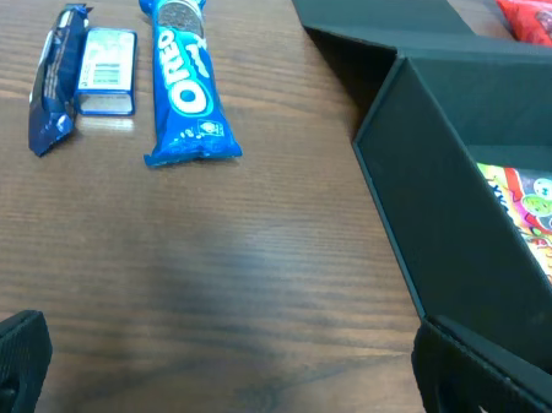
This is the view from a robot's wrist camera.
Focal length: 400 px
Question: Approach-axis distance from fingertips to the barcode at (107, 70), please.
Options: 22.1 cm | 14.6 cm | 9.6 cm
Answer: 22.1 cm

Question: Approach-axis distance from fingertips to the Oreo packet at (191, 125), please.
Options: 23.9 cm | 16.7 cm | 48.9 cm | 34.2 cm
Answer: 16.7 cm

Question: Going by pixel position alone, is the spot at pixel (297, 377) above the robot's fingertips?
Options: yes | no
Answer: no

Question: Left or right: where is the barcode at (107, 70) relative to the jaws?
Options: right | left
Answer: left

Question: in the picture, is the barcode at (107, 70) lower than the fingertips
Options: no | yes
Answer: no

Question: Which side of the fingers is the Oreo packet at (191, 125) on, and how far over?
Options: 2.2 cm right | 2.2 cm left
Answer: 2.2 cm left

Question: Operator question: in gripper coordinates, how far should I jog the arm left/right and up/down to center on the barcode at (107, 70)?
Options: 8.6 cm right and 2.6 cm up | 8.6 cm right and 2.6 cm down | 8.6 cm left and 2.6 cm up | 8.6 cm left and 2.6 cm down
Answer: 8.6 cm left and 2.6 cm up

